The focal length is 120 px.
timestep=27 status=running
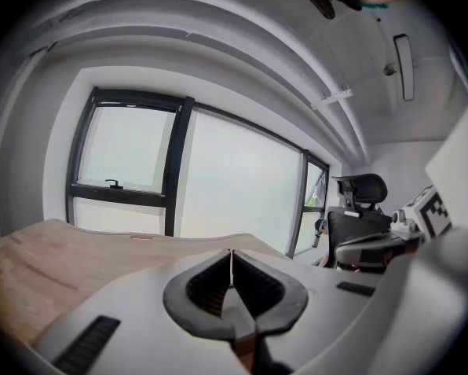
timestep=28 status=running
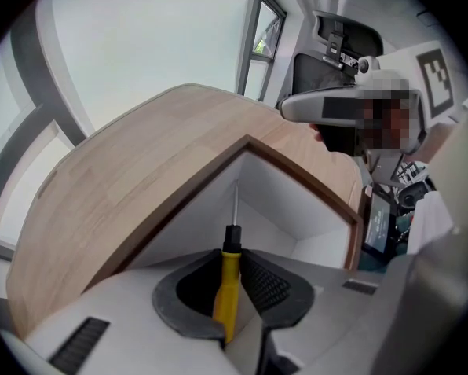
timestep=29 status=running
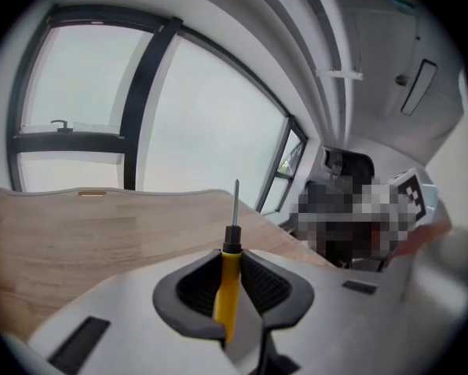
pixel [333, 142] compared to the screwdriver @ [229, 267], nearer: screwdriver @ [229, 267]
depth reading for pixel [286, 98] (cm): 113.1
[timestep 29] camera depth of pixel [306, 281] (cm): 4.7
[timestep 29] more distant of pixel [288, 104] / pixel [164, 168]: pixel [288, 104]
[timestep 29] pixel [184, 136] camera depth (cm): 82.8
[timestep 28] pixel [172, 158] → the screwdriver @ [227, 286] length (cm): 20.7
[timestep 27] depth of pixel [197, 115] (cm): 99.7
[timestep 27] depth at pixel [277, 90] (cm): 92.6
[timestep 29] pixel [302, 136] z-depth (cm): 193.3
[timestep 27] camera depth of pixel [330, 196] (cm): 195.5
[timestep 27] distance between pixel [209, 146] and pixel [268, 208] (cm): 98.6
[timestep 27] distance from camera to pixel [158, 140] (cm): 84.7
